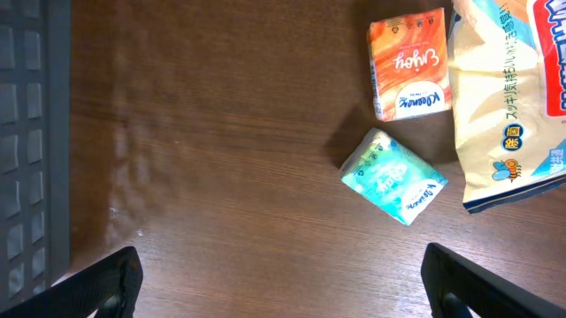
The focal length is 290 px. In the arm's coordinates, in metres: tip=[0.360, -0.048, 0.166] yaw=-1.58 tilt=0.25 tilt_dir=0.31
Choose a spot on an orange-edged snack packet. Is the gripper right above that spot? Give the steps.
Orange-edged snack packet: pixel (408, 36)
Going straight down, the gripper lands at: (298, 154)
Offset right in the image ≈ 0.080 m
Offset up in the image ≈ 0.097 m
Image right, in the arm's axes = (cos(yaw), sin(yaw)) = (cos(-1.58), sin(-1.58)) = (-0.009, -1.000)
Image up, in the arm's axes = (-sin(yaw), cos(yaw)) = (1.000, -0.009)
Move = offset right * image right + offset up * image up = 0.080 * (-0.009, -1.000) + 0.097 * (1.000, -0.009) = (0.096, -0.081) m
New position = tip + move = (0.360, -0.048) + (0.096, -0.081) = (0.456, -0.129) m
Distance to move = sqrt(0.096^2 + (-0.081)^2) = 0.126 m
Lined up (within 0.02 m)? 0.126 >= 0.02, so no
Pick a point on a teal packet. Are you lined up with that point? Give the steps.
Teal packet: pixel (386, 173)
Going straight down, the gripper lands at: (298, 154)
Offset right in the image ≈ 0.073 m
Offset up in the image ≈ -0.007 m
Image right, in the arm's axes = (cos(yaw), sin(yaw)) = (cos(-1.58), sin(-1.58)) = (-0.009, -1.000)
Image up, in the arm's axes = (-sin(yaw), cos(yaw)) = (1.000, -0.009)
Move = offset right * image right + offset up * image up = 0.073 * (-0.009, -1.000) + (-0.007) * (1.000, -0.009) = (-0.008, -0.073) m
New position = tip + move = (0.360, -0.048) + (-0.008, -0.073) = (0.352, -0.121) m
Distance to move = sqrt((-0.008)^2 + (-0.073)^2) = 0.073 m
Lined up (within 0.02 m)? 0.073 >= 0.02, so no
